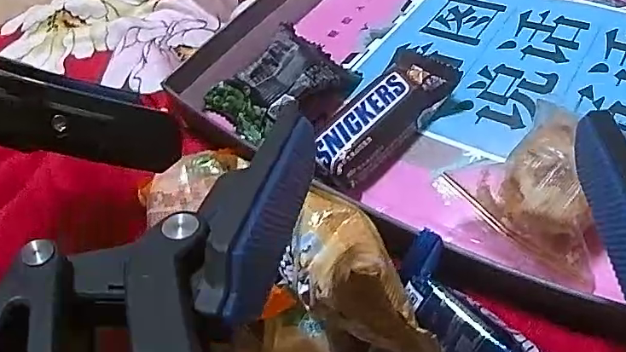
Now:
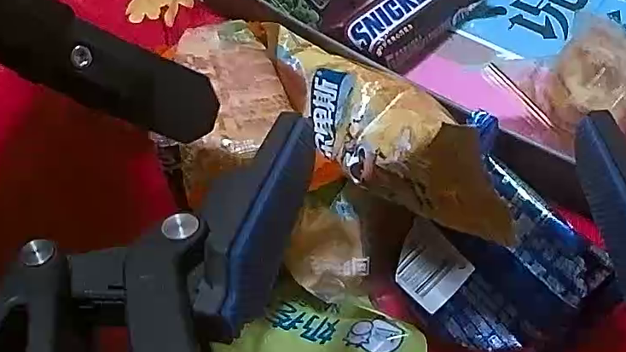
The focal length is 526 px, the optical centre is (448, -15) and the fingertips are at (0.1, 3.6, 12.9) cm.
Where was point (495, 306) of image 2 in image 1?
out of view
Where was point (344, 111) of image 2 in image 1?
[295, 241]
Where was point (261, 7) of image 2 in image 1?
[228, 135]
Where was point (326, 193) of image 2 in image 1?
[289, 315]
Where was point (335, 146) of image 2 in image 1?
[291, 273]
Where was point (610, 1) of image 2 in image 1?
[581, 76]
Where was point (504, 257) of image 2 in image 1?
out of view
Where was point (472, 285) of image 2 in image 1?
out of view
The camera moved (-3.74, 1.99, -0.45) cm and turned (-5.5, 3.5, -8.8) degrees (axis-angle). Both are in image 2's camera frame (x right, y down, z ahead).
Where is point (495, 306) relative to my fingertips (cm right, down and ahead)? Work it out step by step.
Same point in image 1: out of view, so can't triangulate
Depth ≈ 12.4 cm
Right of the camera ≈ 1.3 cm
Down from the camera ≈ 8.8 cm
Offset = (right, down, depth) - fingertips = (1.3, 8.8, 12.4) - (0.1, 3.6, 12.9) = (1.2, 5.2, -0.5) cm
If I closed now, would that point be between the fingertips? no
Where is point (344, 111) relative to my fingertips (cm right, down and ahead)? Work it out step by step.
Same point in image 1: (295, 241)
Lens distortion: too large to triangulate
Depth ≈ 15.8 cm
Right of the camera = (x - centre x) · depth / focal length = (344 - 448) · 15.8 / 526 = -3.1 cm
Down from the camera = (y - centre y) · depth / focal length = (111 - (-15)) · 15.8 / 526 = 3.8 cm
Offset = (right, down, depth) - fingertips = (-3.1, 3.8, 15.8) - (0.1, 3.6, 12.9) = (-3.2, 0.2, 2.9) cm
If I closed now, would that point be between the fingertips? no
